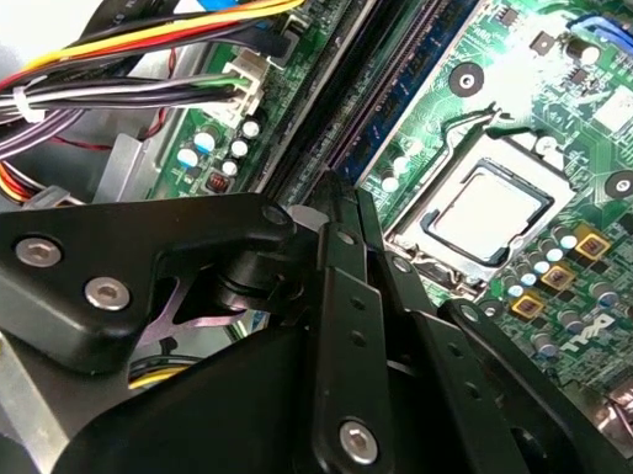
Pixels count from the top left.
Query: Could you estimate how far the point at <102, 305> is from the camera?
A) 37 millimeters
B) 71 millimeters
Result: B)
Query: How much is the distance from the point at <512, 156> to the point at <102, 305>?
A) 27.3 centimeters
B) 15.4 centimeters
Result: B)
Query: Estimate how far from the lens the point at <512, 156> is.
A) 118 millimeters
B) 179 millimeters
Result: B)
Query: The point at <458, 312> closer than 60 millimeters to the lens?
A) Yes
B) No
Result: B)
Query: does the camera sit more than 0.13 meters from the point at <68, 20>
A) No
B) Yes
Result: B)
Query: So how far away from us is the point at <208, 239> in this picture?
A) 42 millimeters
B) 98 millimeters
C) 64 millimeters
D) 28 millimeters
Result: B)
